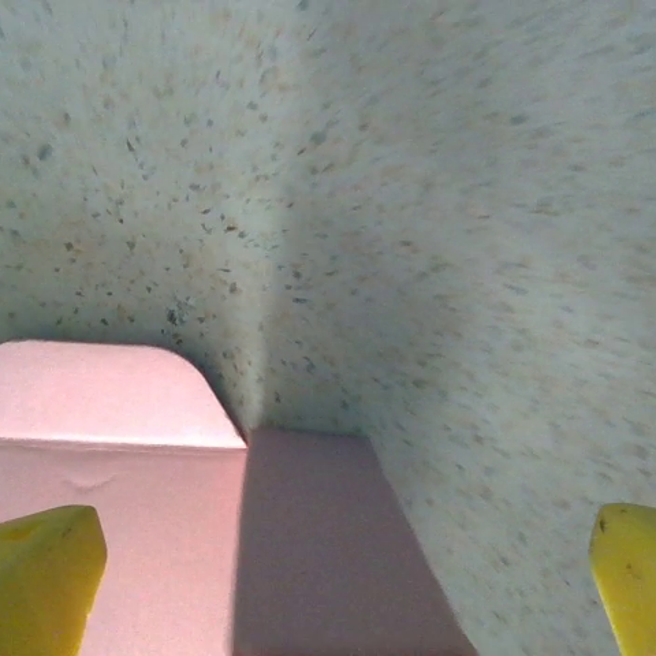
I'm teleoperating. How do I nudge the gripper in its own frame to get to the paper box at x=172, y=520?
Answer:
0.060 m left / 0.070 m down / 0.071 m forward.
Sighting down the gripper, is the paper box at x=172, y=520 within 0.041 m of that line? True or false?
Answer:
False.
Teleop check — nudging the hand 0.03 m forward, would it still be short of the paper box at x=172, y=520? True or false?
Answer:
True.
